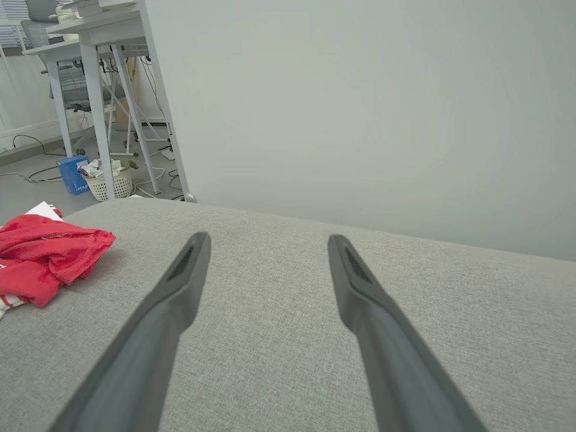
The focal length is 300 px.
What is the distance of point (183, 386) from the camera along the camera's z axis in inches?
8.74

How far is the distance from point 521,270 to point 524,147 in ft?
0.78

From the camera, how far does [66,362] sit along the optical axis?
0.24 meters

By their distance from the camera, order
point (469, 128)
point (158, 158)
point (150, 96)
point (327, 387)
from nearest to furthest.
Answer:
point (327, 387), point (469, 128), point (158, 158), point (150, 96)

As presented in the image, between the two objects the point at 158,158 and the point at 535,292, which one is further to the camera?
the point at 158,158

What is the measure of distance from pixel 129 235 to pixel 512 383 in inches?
18.17

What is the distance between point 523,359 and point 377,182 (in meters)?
0.41

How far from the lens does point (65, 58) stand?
139.1cm

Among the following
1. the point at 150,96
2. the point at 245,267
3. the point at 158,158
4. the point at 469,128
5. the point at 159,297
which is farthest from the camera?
the point at 150,96

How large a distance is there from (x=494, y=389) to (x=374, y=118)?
44.6 cm

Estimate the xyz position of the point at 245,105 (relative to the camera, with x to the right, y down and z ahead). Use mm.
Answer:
(-97, -247, 649)

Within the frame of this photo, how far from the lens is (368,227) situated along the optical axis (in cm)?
65.4

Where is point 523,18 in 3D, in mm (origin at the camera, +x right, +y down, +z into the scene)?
(315, -265, 407)

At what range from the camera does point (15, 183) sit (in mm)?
1831

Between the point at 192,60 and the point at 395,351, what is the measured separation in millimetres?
740

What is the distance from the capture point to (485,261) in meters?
0.36

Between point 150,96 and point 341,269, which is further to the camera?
point 150,96

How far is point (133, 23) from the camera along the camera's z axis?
80.5cm

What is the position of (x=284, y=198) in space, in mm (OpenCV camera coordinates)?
(-10, -41, 723)

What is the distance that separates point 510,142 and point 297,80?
37.0cm

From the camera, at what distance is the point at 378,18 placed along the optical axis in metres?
0.47

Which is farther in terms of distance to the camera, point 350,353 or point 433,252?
point 433,252

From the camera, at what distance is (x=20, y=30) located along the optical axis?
2.20 m
